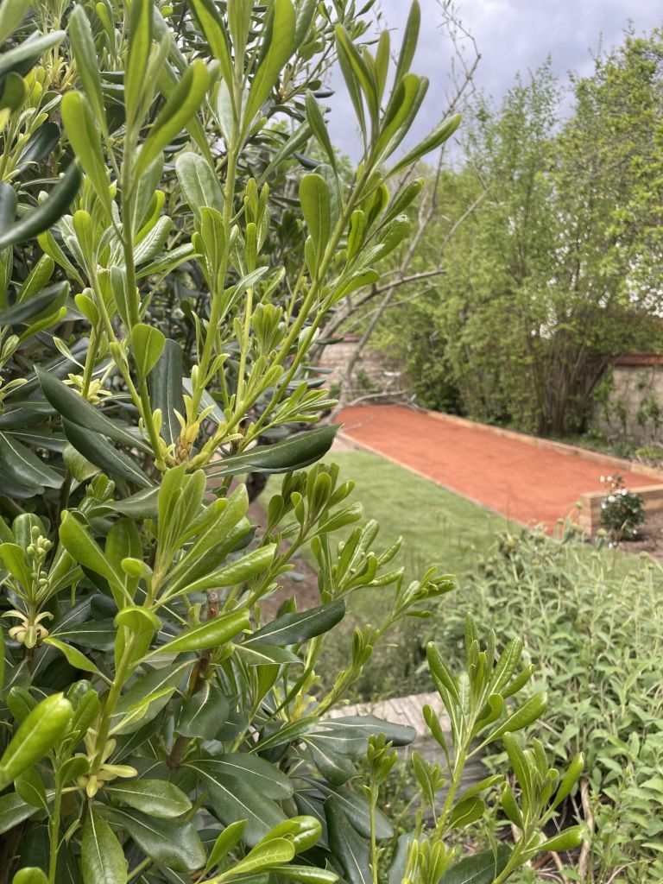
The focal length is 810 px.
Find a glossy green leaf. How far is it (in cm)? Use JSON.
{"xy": [280, 454], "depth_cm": 43.8}
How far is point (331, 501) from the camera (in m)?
0.446
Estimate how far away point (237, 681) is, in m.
0.471
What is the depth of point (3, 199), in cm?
40.2
